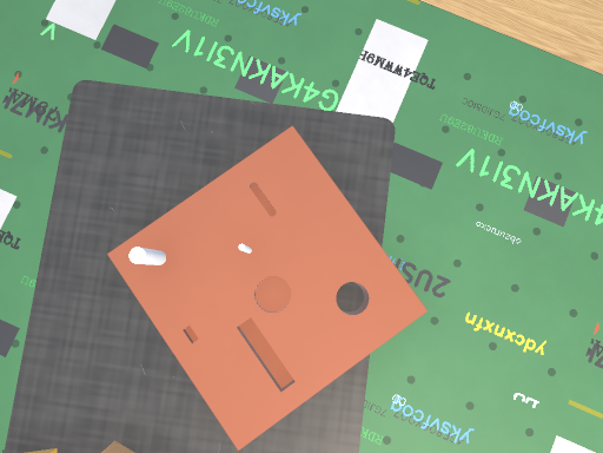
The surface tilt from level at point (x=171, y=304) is 0 degrees.
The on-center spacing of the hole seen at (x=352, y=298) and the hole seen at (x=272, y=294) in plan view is 62 millimeters.
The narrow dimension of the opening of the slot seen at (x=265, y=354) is 13 millimeters.
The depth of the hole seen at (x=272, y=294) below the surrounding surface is 6 millimeters.
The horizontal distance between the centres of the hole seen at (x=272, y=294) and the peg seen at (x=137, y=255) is 93 millimeters.
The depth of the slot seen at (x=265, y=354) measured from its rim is 12 millimeters.
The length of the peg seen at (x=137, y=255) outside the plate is 48 millimeters.
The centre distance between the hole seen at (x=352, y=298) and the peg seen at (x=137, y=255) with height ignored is 154 millimeters.
